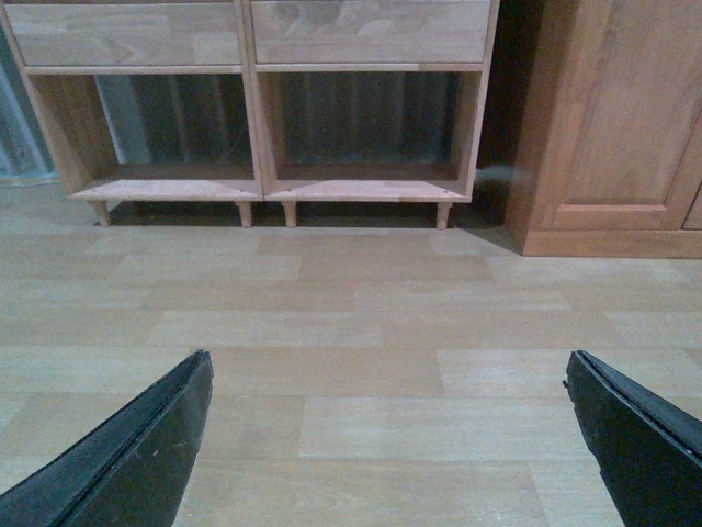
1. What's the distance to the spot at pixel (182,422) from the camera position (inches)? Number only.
3.4
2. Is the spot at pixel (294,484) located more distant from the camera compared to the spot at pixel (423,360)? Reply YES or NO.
NO
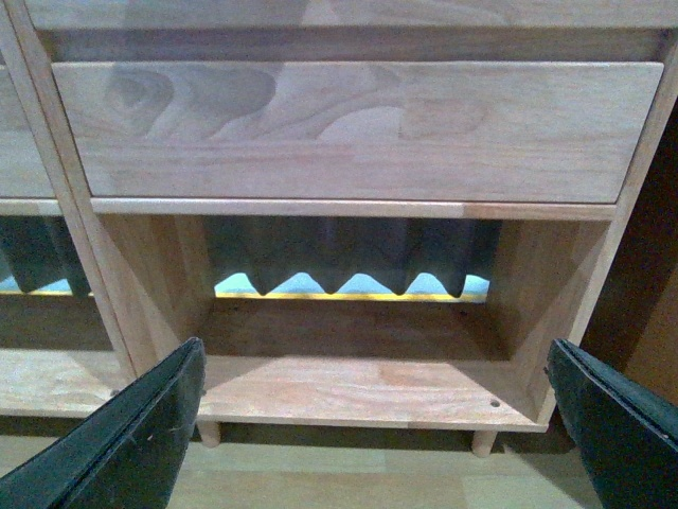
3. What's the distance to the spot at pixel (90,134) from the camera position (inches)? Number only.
16.0
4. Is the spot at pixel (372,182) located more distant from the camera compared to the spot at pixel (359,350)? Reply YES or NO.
NO
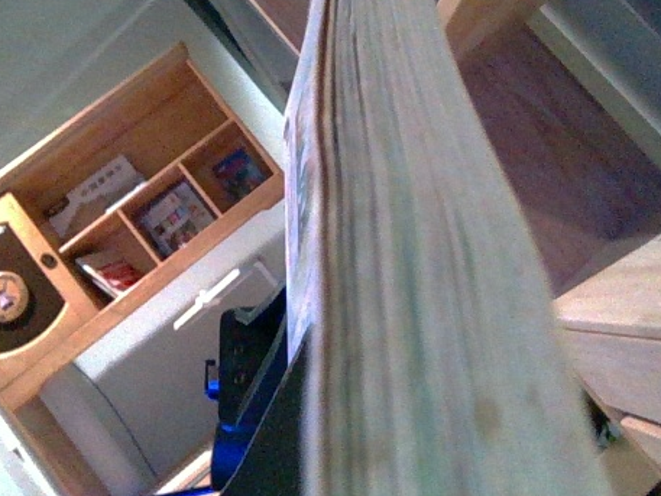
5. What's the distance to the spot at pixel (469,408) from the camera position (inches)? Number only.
3.0
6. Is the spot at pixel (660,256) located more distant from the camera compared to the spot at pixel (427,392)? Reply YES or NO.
YES
